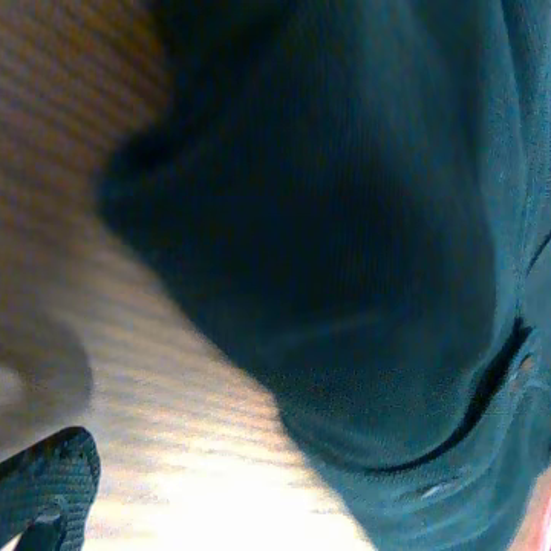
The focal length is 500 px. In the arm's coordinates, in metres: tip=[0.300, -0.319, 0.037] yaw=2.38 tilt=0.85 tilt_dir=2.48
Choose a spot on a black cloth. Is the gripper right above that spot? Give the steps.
Black cloth: at (348, 196)
Where the gripper would land: (190, 364)
Gap right in the picture ≈ 0.011 m
Gap up in the picture ≈ 0.046 m
Picture right, in the arm's axes = (cos(yaw), sin(yaw)) = (cos(2.38), sin(2.38)) = (-0.724, 0.690)
Picture up, in the arm's axes = (-sin(yaw), cos(yaw)) = (-0.690, -0.724)
Move = gap right × picture right + gap up × picture up = 0.011 × (-0.724, 0.690) + 0.046 × (-0.690, -0.724) = (-0.040, -0.026) m
Goal = tip + move = (0.300, -0.319) + (-0.040, -0.026) = (0.260, -0.345) m
Distance to move = √((-0.040)² + (-0.026)²) = 0.048 m
Lined up (within 0.02 m)? 0.048 ≥ 0.02, so no
